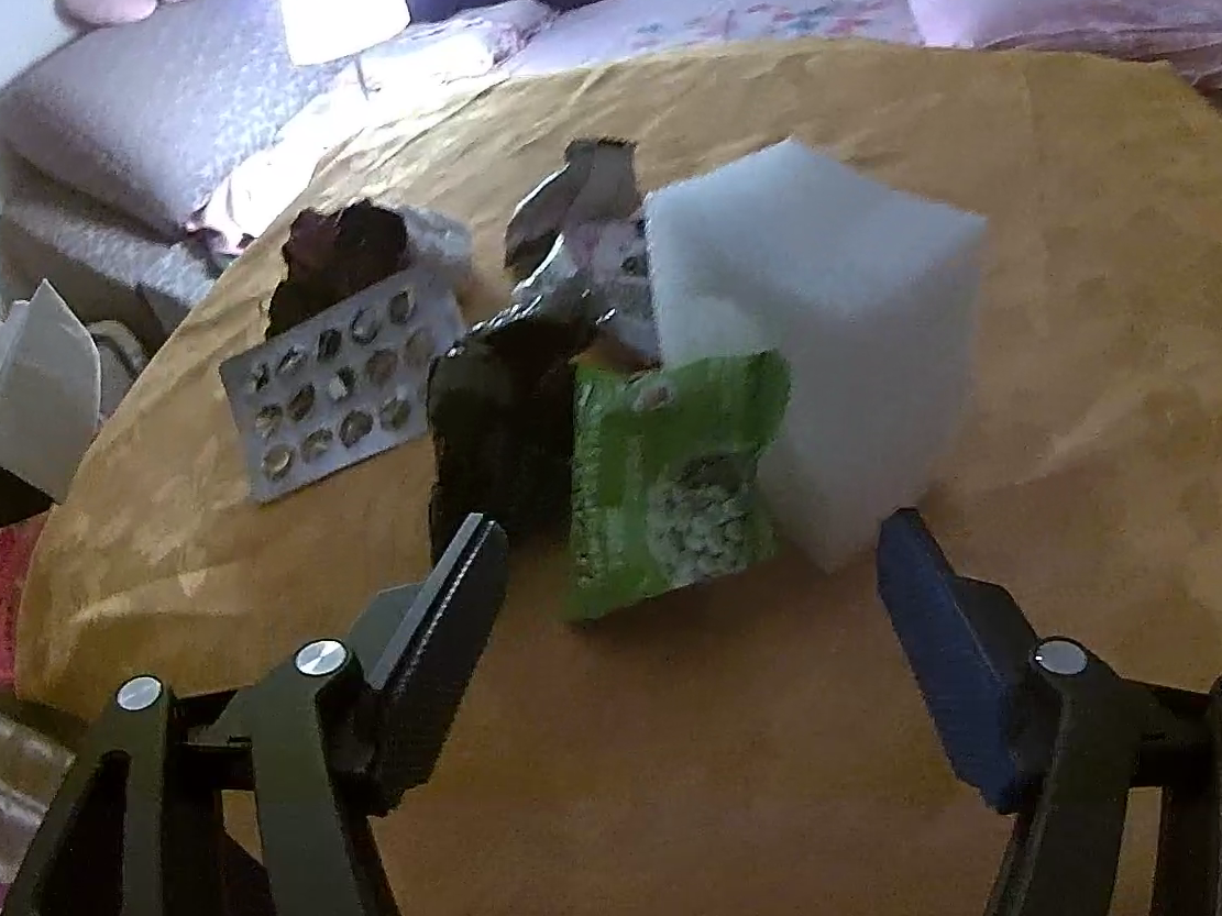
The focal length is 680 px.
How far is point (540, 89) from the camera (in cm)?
44.2
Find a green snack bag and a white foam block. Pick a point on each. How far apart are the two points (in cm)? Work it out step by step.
Green snack bag: pixel (671, 481), depth ≈ 14.1 cm
White foam block: pixel (832, 350), depth ≈ 11.4 cm
Offset across the image ≈ 3.9 cm
Depth offset = 14.1 - 11.4 = 2.7 cm
Total distance = √(offset across the image² + depth offset²) = √(3.9² + 2.7²) = 4.7 cm
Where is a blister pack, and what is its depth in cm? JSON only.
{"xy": [334, 383], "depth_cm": 20.6}
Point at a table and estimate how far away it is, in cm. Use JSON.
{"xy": [1192, 404], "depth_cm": 16.7}
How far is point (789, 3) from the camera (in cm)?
107.1
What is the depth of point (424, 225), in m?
0.263
